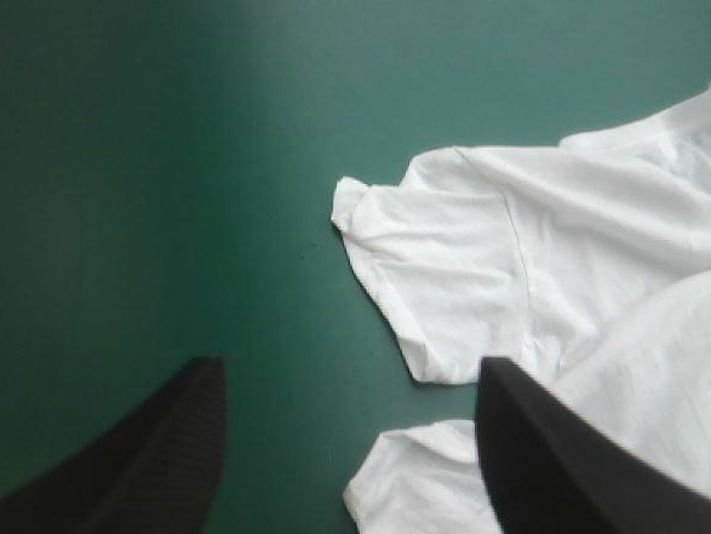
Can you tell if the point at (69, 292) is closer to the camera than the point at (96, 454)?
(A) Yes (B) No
B
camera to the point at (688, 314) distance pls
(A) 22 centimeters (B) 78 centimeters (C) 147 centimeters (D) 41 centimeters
D
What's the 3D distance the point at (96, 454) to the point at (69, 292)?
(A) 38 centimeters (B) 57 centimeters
A
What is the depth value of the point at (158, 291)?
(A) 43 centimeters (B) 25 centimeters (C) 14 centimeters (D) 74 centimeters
A
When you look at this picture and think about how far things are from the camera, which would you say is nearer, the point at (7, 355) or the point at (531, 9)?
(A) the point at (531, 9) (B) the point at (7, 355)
B
